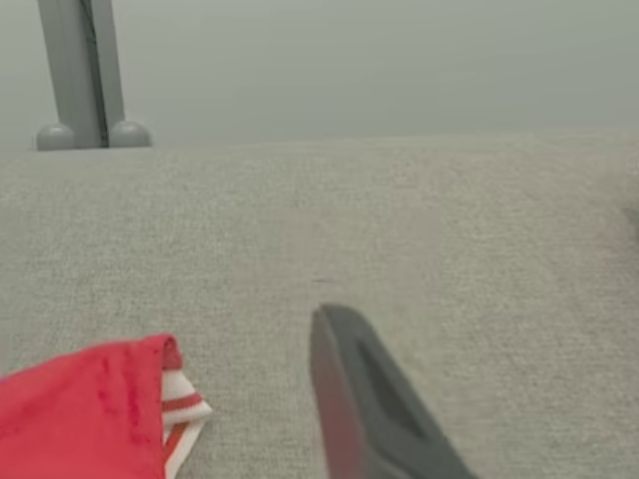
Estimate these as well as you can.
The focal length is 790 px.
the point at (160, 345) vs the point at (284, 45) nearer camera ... the point at (160, 345)
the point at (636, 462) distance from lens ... 23.8 cm
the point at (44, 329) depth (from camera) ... 26.7 cm
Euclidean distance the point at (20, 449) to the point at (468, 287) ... 17.4 cm
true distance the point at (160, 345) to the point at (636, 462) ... 13.4 cm
